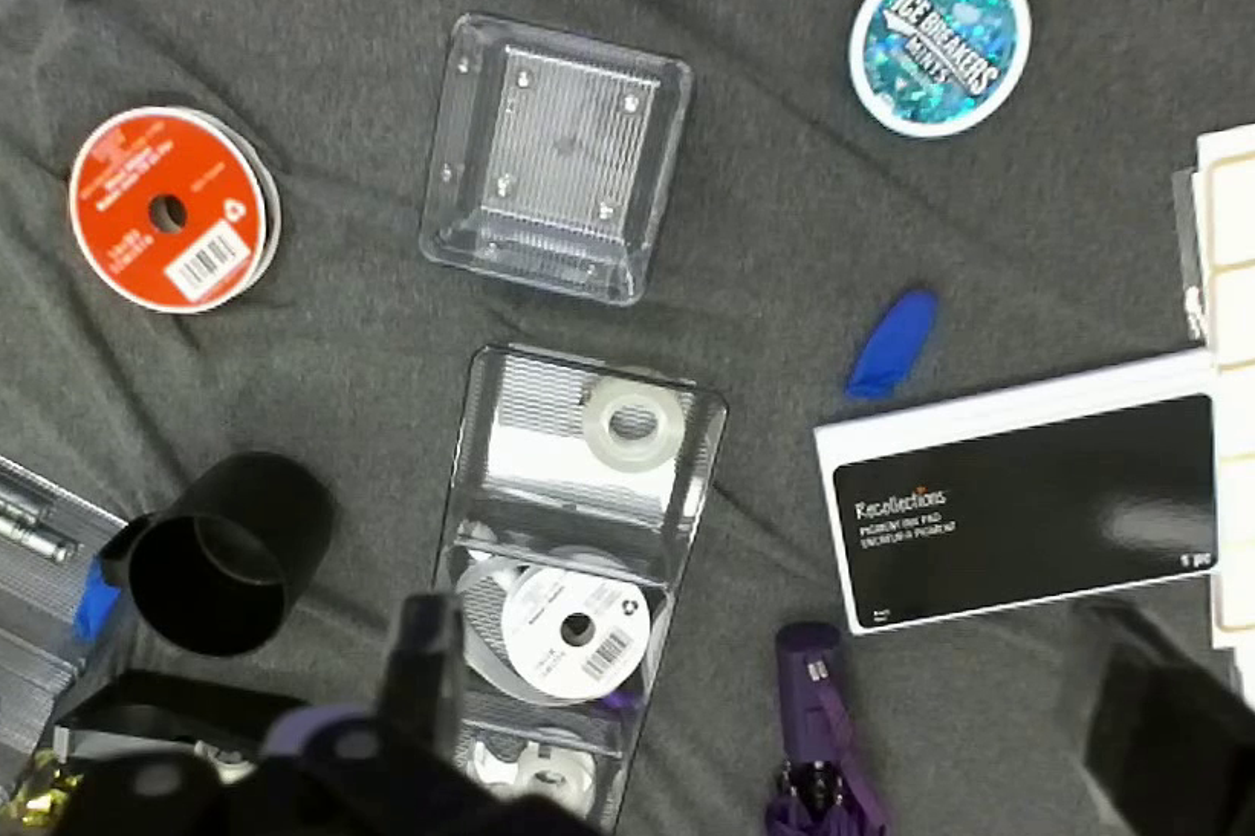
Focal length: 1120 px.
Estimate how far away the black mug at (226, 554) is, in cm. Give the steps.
True size: about 11.7 cm
Edge pixels: (151, 627), (311, 473)
Apparent size = sqrt((311 - 151)^2 + (627 - 473)^2) = 222 px
Depth = focal length * true size / apparent size = 1120 * 11.7 / 222 = 59.0 cm
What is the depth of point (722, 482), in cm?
62.4
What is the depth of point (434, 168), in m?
0.566
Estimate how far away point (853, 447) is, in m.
0.602
